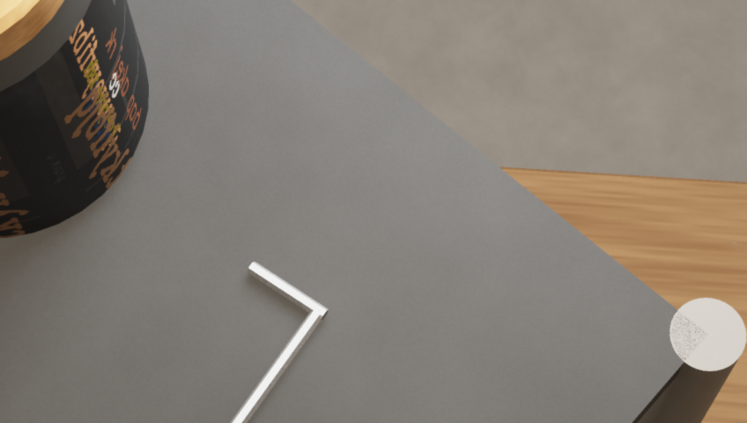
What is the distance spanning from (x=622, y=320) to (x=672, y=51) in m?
1.56

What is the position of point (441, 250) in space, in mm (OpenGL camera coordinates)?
(19, -11, -515)

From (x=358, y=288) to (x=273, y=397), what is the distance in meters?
0.04

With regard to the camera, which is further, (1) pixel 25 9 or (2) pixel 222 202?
(2) pixel 222 202

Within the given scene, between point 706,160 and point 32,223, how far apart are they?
1543mm

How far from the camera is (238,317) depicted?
0.51m

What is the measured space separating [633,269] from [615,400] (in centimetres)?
51.0

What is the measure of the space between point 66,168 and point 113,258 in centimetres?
3.8

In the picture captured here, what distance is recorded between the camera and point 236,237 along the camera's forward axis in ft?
1.70

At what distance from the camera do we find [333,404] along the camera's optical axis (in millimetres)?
500

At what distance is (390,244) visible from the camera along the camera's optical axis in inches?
20.31

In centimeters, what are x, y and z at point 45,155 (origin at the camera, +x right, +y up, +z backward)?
(-8.2, 1.4, -47.3)

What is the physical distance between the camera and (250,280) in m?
0.51

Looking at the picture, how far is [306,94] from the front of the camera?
532mm

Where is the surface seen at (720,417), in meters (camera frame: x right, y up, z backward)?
(0.178, -0.106, -0.975)

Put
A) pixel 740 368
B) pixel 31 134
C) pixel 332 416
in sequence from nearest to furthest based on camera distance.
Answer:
pixel 31 134
pixel 332 416
pixel 740 368

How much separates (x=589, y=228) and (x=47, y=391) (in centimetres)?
55.0

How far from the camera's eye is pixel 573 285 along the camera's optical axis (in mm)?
511

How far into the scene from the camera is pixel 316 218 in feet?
1.70

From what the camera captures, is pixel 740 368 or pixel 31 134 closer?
pixel 31 134

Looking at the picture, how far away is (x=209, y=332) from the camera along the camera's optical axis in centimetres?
50.8

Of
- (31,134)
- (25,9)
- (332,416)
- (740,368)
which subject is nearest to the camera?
(25,9)
